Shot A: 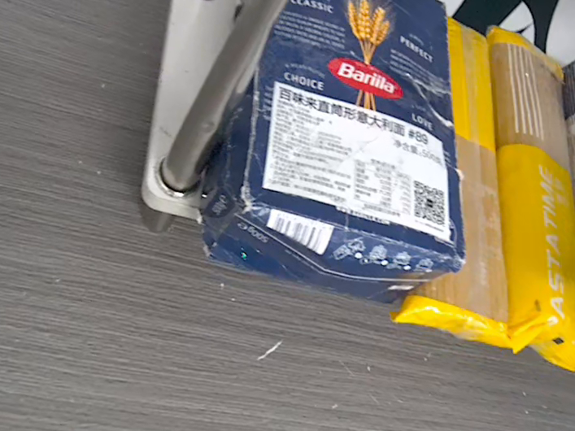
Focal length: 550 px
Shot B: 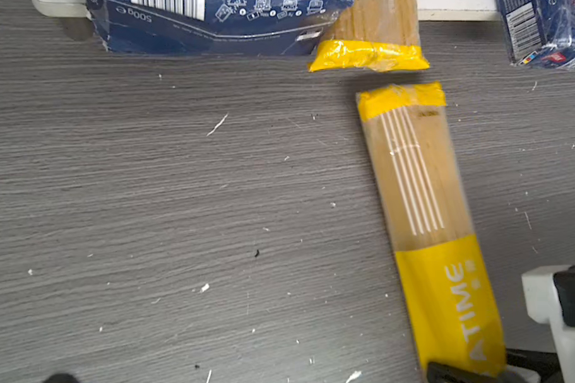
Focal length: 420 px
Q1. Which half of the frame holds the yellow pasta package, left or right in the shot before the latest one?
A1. Right.

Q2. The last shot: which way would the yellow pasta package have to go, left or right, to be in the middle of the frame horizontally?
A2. Left.

